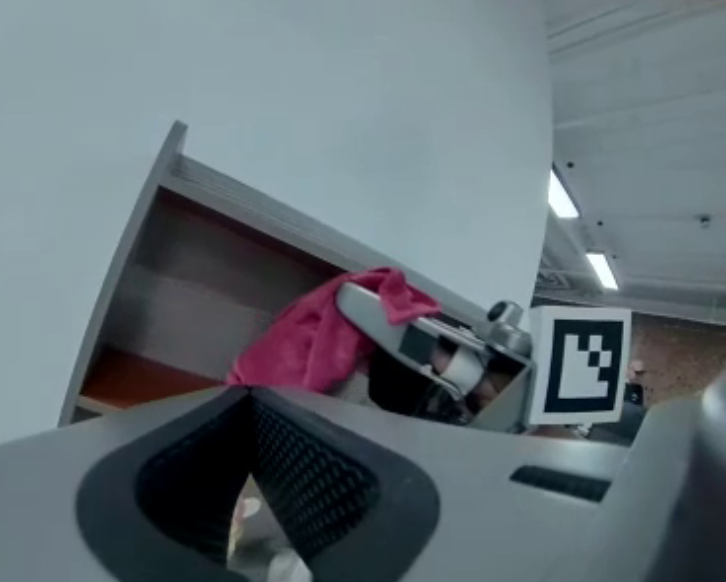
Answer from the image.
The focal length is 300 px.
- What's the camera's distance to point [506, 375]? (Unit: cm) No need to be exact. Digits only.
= 19
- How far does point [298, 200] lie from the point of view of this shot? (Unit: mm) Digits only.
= 419
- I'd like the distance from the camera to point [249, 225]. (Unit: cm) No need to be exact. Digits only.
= 25
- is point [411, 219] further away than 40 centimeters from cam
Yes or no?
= Yes.
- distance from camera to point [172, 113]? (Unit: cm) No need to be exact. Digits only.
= 29
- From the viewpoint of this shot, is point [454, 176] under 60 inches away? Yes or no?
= Yes.
